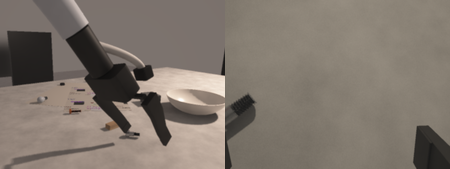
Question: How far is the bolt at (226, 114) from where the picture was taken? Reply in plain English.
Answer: Maybe 12.3cm.

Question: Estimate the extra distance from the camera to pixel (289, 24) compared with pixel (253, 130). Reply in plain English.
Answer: 2.8cm farther.

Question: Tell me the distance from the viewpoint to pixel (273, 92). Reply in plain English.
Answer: Roughly 14.4cm.

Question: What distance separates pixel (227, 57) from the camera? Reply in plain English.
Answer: 14.6cm from the camera.

